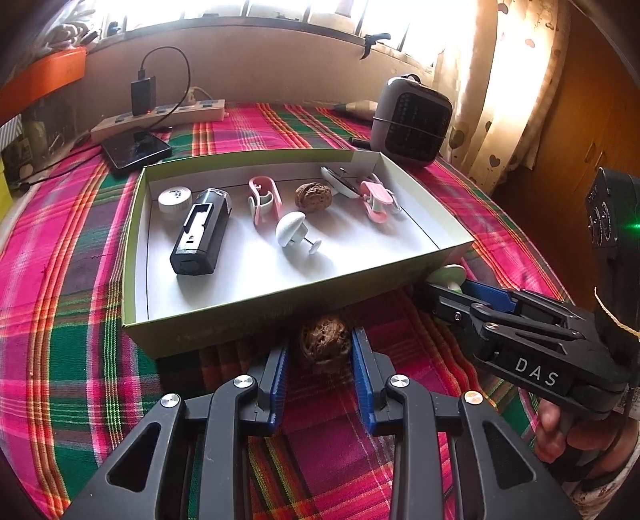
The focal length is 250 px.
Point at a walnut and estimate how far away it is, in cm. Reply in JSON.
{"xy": [312, 195], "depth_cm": 18.4}
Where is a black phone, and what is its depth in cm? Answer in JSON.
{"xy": [130, 150], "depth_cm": 21.2}
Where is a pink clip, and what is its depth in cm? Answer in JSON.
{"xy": [265, 197], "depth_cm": 18.3}
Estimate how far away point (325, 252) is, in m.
0.177
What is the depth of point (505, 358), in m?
0.074
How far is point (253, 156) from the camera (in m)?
0.192
